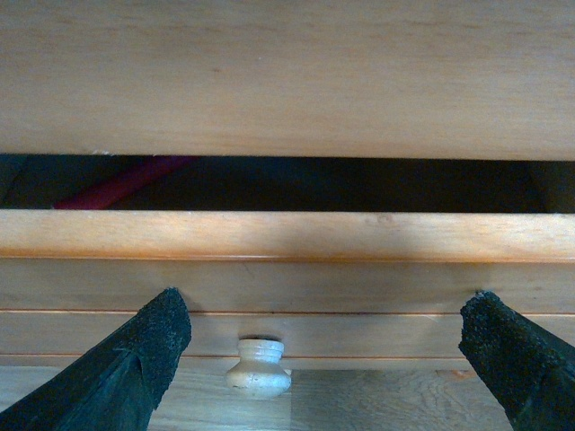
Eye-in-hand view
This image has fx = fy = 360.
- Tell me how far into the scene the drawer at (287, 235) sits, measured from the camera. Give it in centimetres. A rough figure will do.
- 8cm
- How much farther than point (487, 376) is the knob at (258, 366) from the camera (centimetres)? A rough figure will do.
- 3cm
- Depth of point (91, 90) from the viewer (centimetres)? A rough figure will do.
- 8cm
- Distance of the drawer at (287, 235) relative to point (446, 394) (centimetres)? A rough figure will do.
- 46cm
